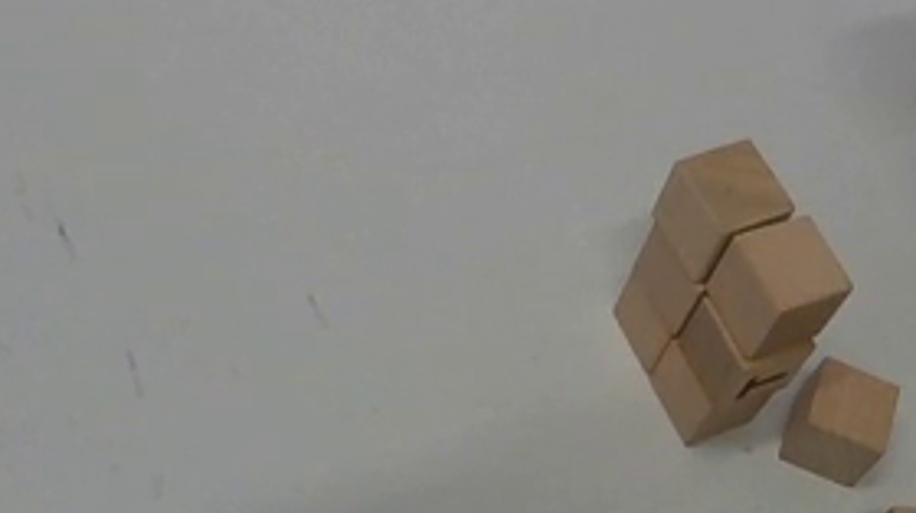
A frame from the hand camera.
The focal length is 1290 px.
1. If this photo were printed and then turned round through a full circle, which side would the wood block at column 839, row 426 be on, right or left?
right
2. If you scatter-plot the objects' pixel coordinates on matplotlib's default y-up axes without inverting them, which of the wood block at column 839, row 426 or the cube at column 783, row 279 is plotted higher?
the wood block
